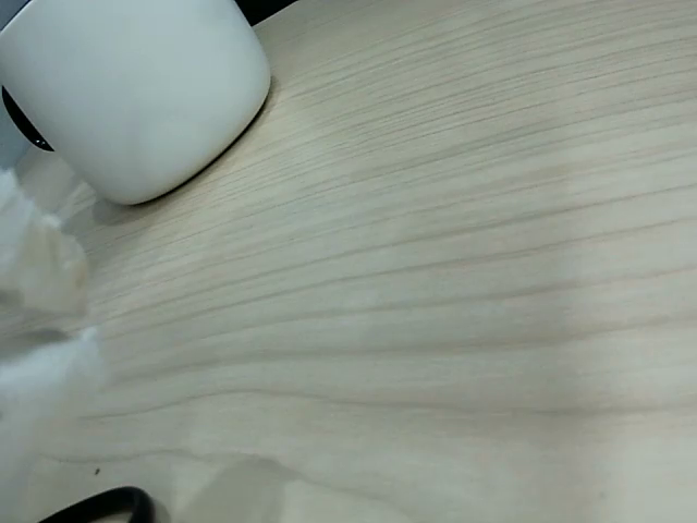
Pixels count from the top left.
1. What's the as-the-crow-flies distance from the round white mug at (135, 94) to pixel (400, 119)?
0.039 metres
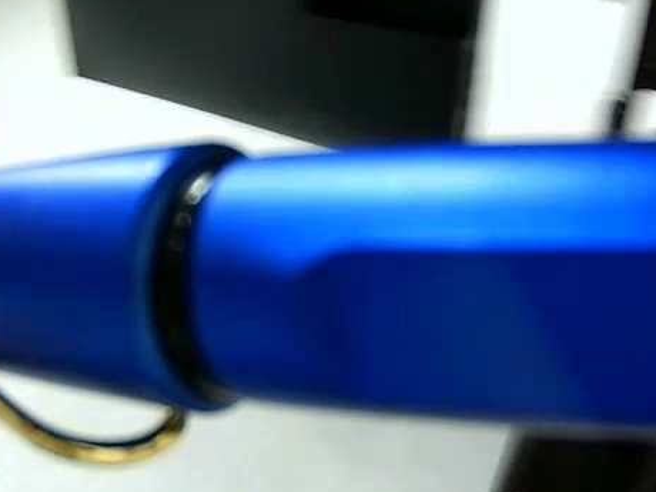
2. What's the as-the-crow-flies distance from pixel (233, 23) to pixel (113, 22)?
0.100 metres
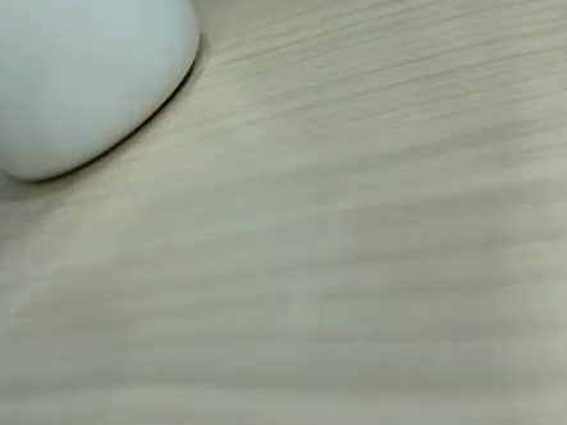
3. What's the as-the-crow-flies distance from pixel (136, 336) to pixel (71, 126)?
0.037 metres
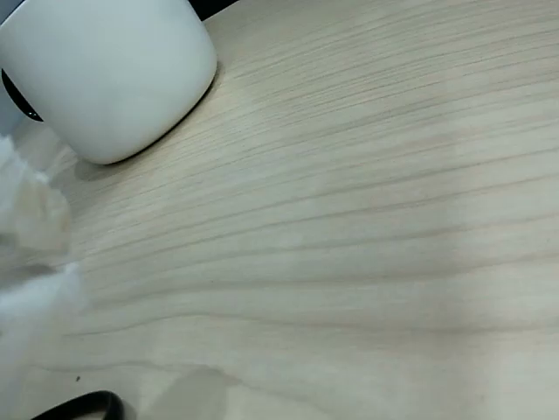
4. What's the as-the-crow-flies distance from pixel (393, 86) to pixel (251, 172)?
0.024 metres
